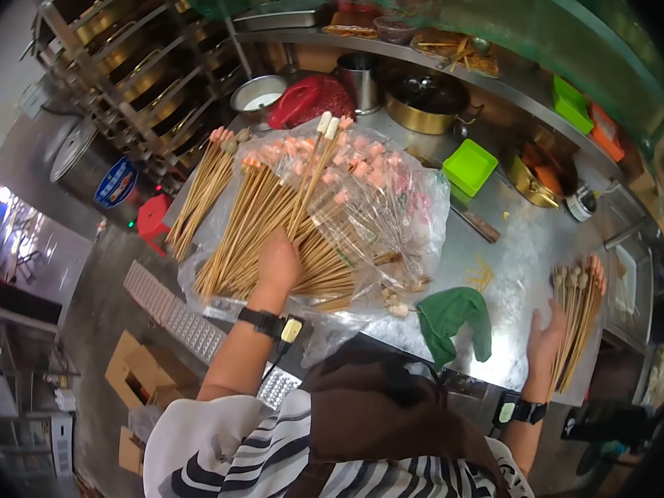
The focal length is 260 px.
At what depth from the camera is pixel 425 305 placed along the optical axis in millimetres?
516

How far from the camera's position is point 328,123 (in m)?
0.489

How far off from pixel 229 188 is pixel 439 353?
0.633 meters

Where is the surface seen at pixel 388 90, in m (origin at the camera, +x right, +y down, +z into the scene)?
(0.179, -0.481, 0.660)

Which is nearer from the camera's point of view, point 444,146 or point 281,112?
point 281,112

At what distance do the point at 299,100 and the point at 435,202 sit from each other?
473mm

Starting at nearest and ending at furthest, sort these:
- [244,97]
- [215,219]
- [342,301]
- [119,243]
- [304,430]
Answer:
1. [304,430]
2. [342,301]
3. [215,219]
4. [244,97]
5. [119,243]

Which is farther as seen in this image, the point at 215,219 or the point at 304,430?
the point at 215,219

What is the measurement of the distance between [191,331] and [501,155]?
178.7 cm

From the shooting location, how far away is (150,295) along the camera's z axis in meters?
1.468

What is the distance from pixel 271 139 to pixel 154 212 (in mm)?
1277

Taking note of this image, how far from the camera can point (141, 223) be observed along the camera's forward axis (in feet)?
4.282

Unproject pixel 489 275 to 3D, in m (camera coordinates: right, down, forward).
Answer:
(0.384, 0.066, 0.537)

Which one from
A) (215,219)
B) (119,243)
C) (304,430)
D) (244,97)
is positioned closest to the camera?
(304,430)

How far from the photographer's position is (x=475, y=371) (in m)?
0.482

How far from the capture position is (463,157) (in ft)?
2.022

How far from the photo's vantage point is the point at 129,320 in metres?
1.420

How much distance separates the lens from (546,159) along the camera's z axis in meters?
0.589

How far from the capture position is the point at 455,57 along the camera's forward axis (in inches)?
14.31

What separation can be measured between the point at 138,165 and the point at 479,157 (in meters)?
1.786

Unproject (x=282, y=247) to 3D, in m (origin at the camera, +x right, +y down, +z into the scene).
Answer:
(-0.085, -0.002, 0.432)

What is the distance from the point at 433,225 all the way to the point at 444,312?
0.183 meters

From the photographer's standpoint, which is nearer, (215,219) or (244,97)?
(215,219)
